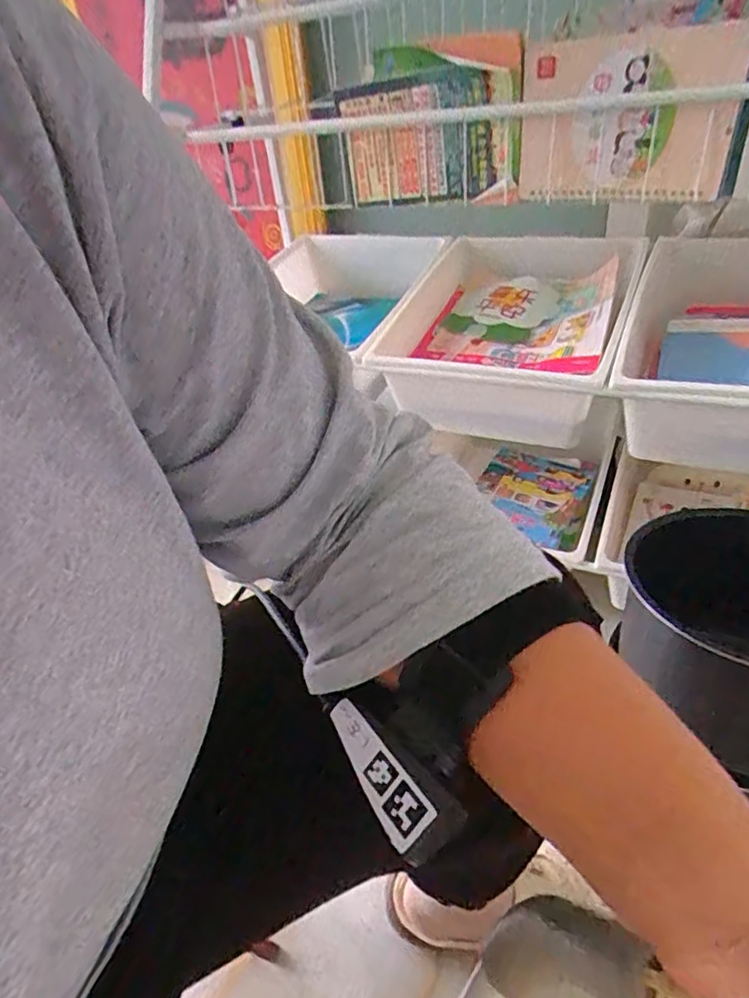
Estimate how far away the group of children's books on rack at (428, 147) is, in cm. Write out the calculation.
Opposite edges: (334, 97), (520, 97)
Physical span ≈ 20.9 cm
Span in pixels = 520 - 334 = 186 px
Focal length ≈ 590 px
Distance from the camera = focal length · physical span / span in pixels = 590 · 20.9 / 186 = 66.3 cm
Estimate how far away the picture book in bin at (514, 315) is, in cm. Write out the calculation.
Opposite edges: (433, 320), (608, 336)
Physical span ≈ 24.0 cm
Span in pixels = √((608 - 433)² + (336 - 320)²) = 176 px
Distance from the camera = focal length · physical span / span in pixels = 590 · 24.0 / 176 = 80.5 cm
